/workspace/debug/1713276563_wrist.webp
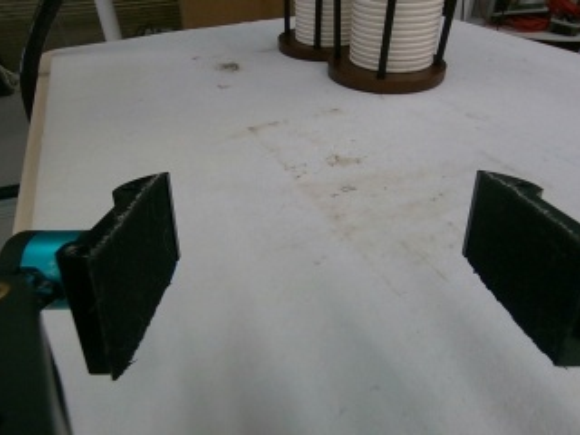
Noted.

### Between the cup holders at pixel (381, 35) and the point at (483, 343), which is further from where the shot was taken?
The cup holders at pixel (381, 35)

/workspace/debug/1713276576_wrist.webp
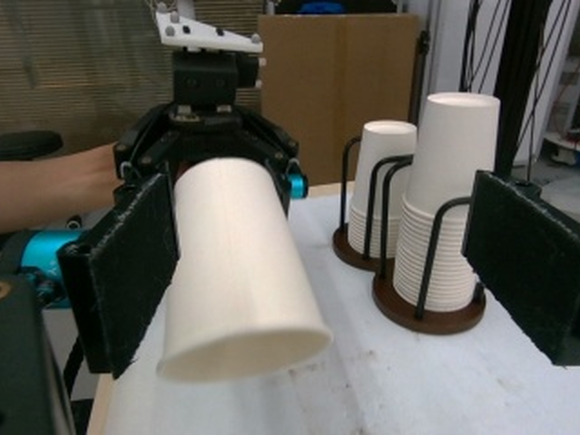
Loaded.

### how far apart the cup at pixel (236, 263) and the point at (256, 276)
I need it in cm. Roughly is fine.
About 1 centimeter

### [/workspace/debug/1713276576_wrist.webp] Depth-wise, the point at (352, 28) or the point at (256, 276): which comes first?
The point at (256, 276)

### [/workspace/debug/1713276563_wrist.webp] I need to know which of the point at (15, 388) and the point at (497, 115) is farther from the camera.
The point at (497, 115)

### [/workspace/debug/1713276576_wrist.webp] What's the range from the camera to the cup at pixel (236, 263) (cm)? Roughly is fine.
About 15 centimeters

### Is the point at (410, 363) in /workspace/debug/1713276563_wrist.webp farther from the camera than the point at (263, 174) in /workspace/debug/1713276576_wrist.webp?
Nope

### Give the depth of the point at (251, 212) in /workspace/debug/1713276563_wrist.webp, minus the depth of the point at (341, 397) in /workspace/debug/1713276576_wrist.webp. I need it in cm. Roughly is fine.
-9 centimeters

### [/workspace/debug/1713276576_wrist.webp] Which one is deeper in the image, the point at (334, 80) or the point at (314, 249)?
The point at (334, 80)

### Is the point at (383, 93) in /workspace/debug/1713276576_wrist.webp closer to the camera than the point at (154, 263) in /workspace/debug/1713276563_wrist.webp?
Nope

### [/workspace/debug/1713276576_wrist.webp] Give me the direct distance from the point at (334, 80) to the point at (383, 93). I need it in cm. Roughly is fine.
About 32 centimeters

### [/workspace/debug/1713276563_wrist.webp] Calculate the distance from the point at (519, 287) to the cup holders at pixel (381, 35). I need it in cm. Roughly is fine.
About 29 centimeters

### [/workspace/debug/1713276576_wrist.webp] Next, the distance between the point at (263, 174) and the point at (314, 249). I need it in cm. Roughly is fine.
About 29 centimeters

